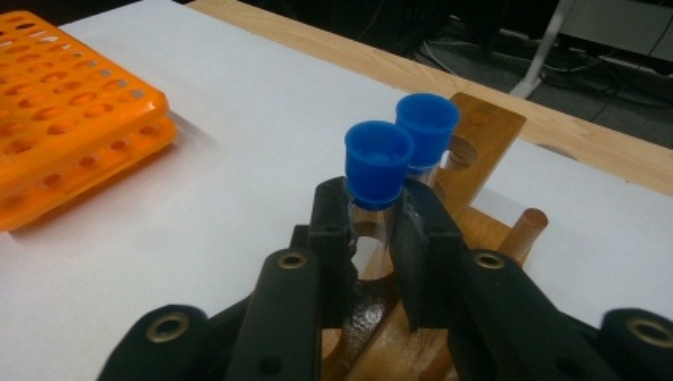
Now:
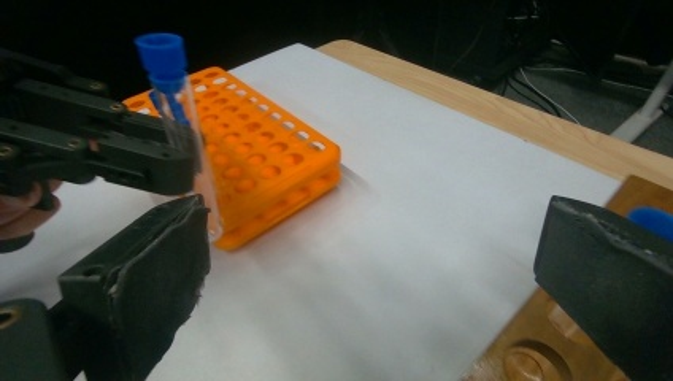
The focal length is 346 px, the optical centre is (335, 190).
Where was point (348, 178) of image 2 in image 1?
[192, 136]
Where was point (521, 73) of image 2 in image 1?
[424, 47]
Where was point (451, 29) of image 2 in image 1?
[353, 0]
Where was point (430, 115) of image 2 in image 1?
[297, 66]
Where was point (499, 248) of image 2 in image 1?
hidden
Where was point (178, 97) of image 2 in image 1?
moved
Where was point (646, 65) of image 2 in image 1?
[528, 39]
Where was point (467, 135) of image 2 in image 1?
[334, 85]
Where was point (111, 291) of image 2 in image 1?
on the gripper
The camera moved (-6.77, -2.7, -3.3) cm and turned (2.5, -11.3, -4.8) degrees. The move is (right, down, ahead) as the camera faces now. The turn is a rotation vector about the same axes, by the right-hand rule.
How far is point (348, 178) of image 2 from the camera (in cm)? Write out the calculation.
Match in image 1: (192, 136)
Lens distortion: small
Without the rotation = (192, 136) rotated by (-2.5, 11.3, 4.8) degrees = (271, 146)
Shift in x = 271 − 348 = -77 px
Pixels from centre = 271 − 335 = -64 px
Depth = (focal length × move right − pixels from centre × move ahead) ÷ shift = (346 × (-6.77) − (-64) × (-3.3)) ÷ (-77) = (-2342.42 − 211.2) ÷ (-77) = -2553.62 ÷ (-77) = 33.2 cm
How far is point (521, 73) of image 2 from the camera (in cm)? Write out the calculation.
Match in image 1: (424, 47)
Lens distortion: small
Without the rotation = (424, 47) rotated by (-2.5, 11.3, 4.8) degrees = (512, 65)
Shift in x = 512 − 521 = -9 px, too small to triangulate
Estimated depth ≈ 172.4 cm
